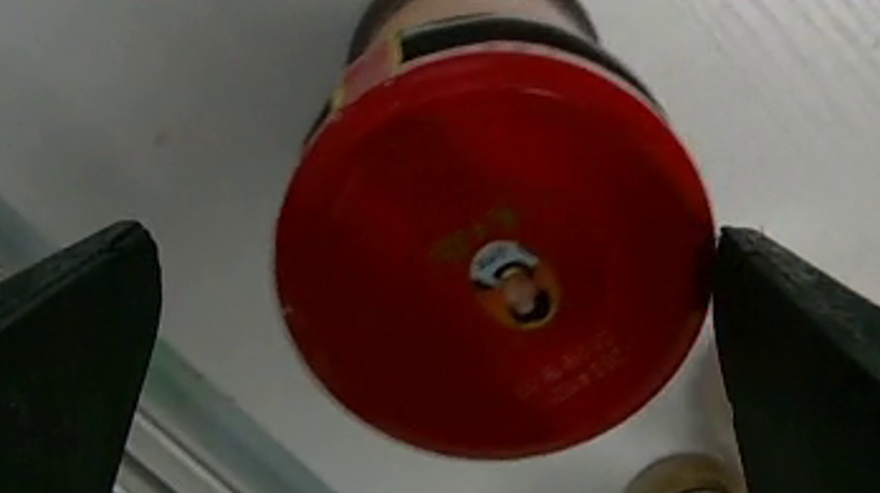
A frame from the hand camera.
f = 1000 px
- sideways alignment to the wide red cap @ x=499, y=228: Right 10 mm
